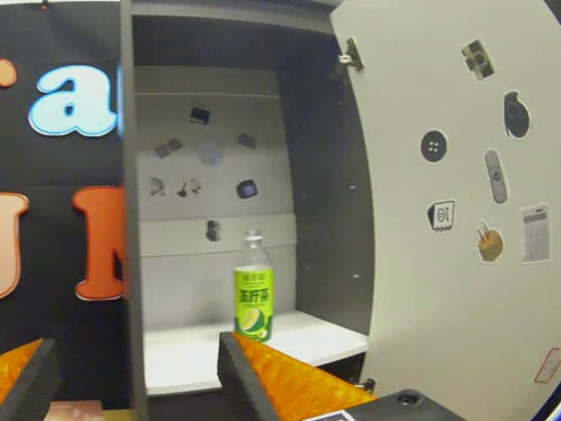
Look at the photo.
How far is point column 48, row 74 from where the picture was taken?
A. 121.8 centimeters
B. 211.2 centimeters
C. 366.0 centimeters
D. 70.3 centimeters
D
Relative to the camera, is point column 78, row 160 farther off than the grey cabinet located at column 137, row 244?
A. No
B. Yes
B
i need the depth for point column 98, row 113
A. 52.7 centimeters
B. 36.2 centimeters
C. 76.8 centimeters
C
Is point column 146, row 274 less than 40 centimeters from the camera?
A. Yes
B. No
B
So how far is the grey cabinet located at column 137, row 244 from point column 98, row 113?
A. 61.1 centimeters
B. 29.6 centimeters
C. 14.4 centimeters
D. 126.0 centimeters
A
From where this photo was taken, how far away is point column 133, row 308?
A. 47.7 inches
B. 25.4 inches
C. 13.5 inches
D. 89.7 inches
C
